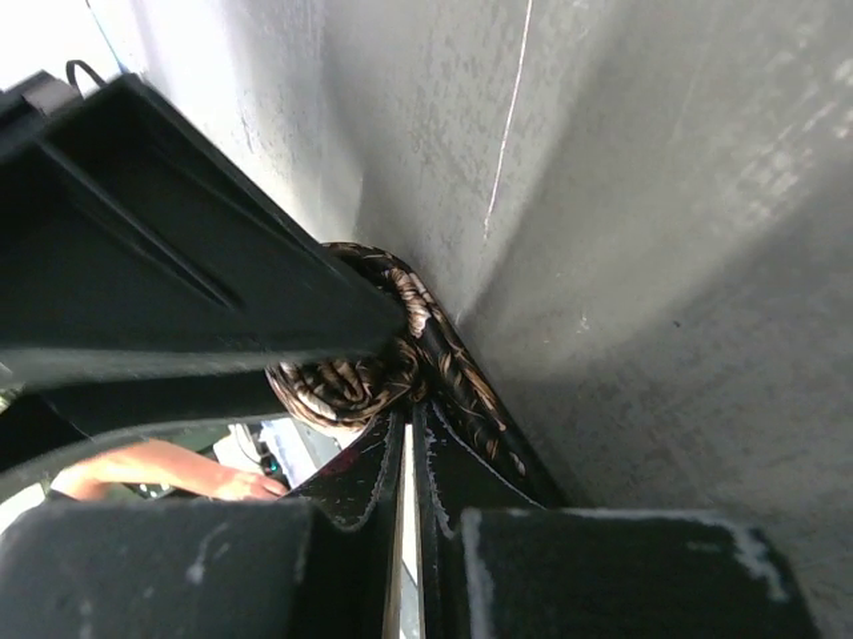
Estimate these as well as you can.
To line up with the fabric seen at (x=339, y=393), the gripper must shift left.
